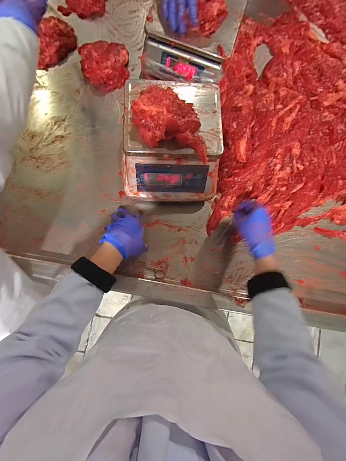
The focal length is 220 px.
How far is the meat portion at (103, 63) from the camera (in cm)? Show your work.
Edge pixels: (104, 40), (104, 92)
Physical size ≈ 14.6 cm
Size in pixels = 92 - 40 = 52 px
Depth = focal length * physical size / size in pixels = 220 * 14.6 / 52 = 61.8 cm
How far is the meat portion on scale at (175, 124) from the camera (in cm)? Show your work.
Edge pixels: (141, 91), (204, 163)
Physical size ≈ 19.1 cm
Size in pixels = sqrt((204 - 141)^2 + (163 - 91)^2) = 96 px
Depth = focal length * physical size / size in pixels = 220 * 19.1 / 96 = 43.8 cm
